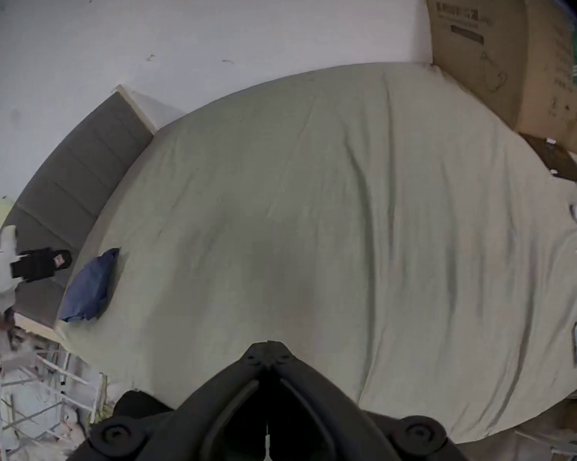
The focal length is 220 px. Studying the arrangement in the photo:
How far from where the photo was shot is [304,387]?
0.212 feet

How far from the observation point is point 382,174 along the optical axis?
36.9 centimetres

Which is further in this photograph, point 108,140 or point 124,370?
point 108,140

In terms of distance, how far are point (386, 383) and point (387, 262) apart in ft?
0.512

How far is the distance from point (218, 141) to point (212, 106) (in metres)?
0.463

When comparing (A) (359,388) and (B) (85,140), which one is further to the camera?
(B) (85,140)

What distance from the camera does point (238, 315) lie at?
292mm

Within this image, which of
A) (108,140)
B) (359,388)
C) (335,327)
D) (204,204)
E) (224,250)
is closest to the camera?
(359,388)

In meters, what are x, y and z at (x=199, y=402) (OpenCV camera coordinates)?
(-0.028, 0.056, 0.053)

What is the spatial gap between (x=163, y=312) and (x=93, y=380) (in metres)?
1.236

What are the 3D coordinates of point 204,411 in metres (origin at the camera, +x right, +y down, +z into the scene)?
(-0.025, 0.055, 0.048)

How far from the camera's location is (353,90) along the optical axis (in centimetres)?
60.2

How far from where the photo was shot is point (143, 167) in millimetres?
764

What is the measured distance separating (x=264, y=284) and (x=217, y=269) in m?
0.094

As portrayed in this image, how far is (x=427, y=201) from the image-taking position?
0.315m

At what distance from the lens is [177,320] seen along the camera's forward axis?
0.311 metres

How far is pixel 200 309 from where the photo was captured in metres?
0.313

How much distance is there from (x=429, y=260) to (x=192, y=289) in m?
0.371

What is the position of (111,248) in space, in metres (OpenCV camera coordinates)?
(-0.521, 0.039, 0.508)

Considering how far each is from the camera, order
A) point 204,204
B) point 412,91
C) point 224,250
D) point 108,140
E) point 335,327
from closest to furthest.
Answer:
point 335,327
point 224,250
point 204,204
point 412,91
point 108,140

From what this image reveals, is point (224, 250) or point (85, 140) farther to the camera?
point (85, 140)

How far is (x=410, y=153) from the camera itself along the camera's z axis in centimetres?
38.3

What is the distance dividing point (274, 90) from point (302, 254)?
2.487 feet
